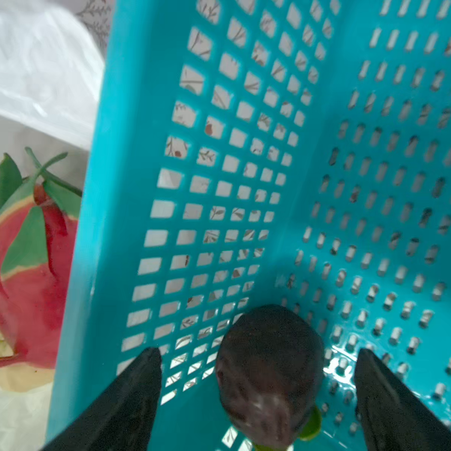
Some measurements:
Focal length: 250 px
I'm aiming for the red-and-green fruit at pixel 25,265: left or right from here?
left

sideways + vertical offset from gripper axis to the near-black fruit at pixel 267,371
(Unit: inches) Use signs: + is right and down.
[0.2, 1.0]

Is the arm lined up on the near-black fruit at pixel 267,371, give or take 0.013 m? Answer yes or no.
no

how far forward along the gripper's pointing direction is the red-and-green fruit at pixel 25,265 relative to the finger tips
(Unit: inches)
2.2

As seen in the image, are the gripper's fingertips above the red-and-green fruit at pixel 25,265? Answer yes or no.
no

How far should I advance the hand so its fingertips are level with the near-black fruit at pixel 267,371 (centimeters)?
1.4

